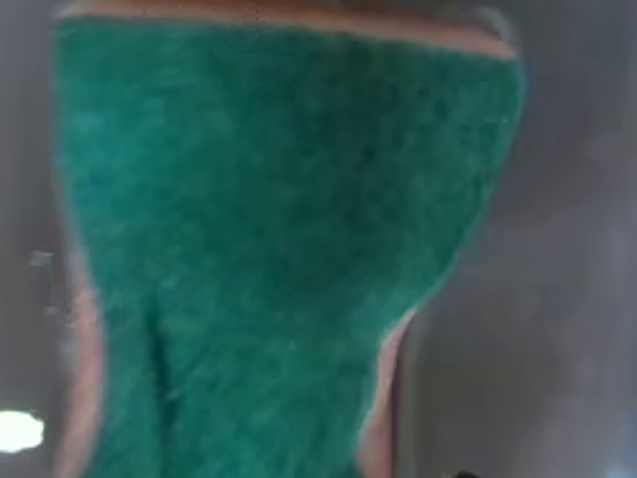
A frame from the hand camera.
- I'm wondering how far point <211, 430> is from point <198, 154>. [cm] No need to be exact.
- 4 centimeters
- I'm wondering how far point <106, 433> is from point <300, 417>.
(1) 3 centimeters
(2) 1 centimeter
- 1
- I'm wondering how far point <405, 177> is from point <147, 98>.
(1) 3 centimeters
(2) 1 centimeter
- 1
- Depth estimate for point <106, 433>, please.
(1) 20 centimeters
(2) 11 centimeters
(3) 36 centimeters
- 2
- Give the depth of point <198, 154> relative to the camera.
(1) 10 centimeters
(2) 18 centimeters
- 1
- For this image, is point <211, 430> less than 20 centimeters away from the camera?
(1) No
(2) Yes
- 2
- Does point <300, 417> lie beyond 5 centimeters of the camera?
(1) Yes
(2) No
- 1
